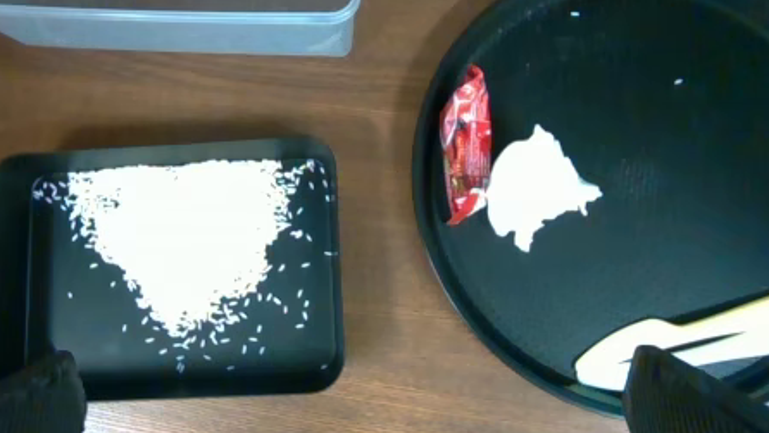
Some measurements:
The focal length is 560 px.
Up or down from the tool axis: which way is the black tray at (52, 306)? Down.
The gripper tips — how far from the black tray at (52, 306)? 430 mm.
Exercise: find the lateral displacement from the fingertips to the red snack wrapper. Right 81 mm.
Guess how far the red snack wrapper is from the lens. 422 mm.
